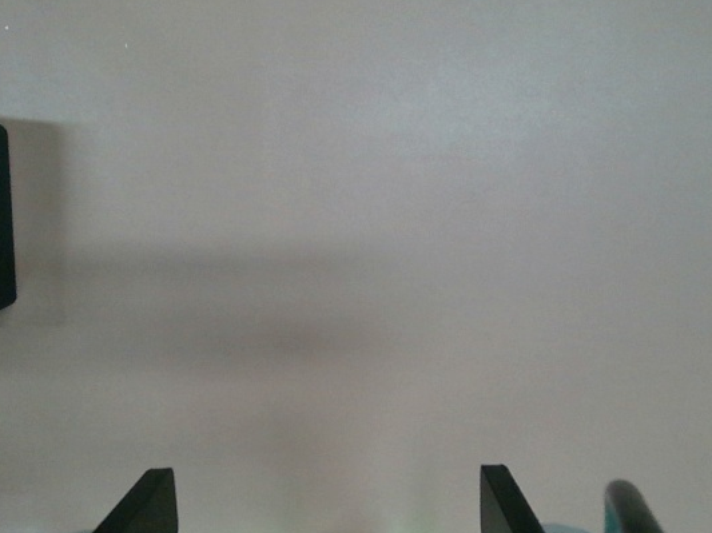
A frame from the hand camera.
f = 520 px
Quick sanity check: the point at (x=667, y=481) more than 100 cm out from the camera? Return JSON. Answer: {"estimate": false}
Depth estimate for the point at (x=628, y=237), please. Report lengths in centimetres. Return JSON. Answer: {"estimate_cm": 61.8}
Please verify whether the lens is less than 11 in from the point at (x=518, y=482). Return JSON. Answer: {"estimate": false}
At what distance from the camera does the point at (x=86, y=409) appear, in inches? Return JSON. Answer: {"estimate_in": 27.2}
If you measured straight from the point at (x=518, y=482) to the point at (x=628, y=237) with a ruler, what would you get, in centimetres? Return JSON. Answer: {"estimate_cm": 35.3}
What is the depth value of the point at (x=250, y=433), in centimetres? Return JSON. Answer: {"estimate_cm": 68.6}
